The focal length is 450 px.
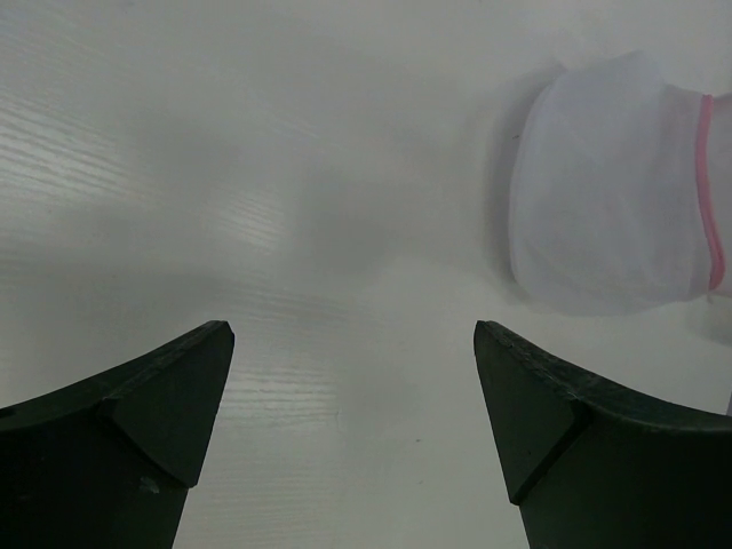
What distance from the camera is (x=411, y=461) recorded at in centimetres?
32.9

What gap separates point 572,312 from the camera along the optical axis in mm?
409

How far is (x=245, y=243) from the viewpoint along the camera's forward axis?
24.5cm

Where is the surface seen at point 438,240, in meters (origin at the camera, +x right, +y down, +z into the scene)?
(0.049, -0.028, 0.317)

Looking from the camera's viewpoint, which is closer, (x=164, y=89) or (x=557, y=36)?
(x=164, y=89)

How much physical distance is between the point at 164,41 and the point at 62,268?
117 mm

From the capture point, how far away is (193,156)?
0.740 ft

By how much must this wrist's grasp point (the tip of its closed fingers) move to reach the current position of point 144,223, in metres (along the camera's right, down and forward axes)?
(-0.104, -0.044, 0.068)

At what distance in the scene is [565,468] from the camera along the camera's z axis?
0.275 feet

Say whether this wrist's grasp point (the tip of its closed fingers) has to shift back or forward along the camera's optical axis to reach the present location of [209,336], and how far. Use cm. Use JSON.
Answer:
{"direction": "back", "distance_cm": 1.9}

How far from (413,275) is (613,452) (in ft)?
0.80

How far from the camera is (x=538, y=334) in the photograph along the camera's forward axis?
39.1 centimetres

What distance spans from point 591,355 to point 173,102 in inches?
16.50

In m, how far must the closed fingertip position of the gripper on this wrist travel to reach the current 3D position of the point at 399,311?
0.16

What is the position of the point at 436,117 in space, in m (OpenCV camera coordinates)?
(0.045, -0.111, 0.303)

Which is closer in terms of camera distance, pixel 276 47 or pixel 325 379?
pixel 276 47

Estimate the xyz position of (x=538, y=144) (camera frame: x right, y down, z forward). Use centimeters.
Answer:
(13.4, -10.8, 35.2)

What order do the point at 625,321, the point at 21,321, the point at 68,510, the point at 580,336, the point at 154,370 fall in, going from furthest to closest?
the point at 625,321 → the point at 580,336 → the point at 21,321 → the point at 154,370 → the point at 68,510

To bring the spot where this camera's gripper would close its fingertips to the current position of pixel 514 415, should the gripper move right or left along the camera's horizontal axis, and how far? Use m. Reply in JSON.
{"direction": "right", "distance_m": 0.042}

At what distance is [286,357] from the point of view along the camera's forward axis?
0.873ft

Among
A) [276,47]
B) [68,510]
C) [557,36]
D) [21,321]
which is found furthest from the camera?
[557,36]

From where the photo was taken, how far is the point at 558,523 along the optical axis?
0.287 feet

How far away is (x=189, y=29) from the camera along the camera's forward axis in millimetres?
217

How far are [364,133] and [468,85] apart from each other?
3.75 inches

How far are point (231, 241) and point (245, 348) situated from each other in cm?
6.0

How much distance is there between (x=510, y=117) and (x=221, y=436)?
0.983 ft

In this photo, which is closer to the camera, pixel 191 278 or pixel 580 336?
pixel 191 278
